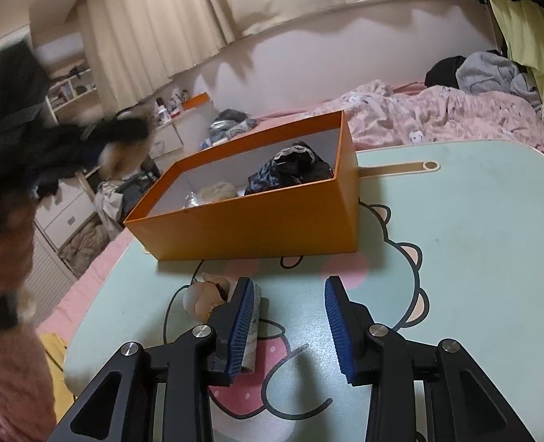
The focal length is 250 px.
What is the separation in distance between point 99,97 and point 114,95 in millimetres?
300

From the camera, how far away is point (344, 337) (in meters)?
0.07

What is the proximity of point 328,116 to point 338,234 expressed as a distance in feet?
0.41

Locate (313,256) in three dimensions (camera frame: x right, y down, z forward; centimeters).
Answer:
(3.2, 2.8, 19.1)

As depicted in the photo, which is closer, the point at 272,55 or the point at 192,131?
the point at 272,55

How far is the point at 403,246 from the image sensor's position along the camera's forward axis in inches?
6.38

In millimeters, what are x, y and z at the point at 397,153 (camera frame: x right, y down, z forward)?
(143, -79, 249)

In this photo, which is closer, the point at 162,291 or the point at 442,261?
the point at 442,261

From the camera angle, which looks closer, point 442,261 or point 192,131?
point 442,261

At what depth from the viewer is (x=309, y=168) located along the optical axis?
0.22 metres

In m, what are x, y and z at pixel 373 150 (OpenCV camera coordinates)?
(0.123, -0.086, 0.272)

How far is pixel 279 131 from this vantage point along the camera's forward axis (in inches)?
9.92

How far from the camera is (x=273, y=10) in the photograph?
0.99 metres

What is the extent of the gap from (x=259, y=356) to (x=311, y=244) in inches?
3.51

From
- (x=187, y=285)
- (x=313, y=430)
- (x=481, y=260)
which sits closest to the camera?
(x=313, y=430)

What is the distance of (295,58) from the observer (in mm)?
1179

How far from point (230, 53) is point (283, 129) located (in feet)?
4.70

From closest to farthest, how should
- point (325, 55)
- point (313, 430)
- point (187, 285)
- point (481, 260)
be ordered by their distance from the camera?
point (313, 430) < point (481, 260) < point (187, 285) < point (325, 55)

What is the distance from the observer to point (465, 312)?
0.10 meters

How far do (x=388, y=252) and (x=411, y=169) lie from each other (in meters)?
0.11

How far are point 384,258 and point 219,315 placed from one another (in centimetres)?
12.6

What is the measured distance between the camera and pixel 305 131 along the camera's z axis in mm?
242

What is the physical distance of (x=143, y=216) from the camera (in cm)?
26.7
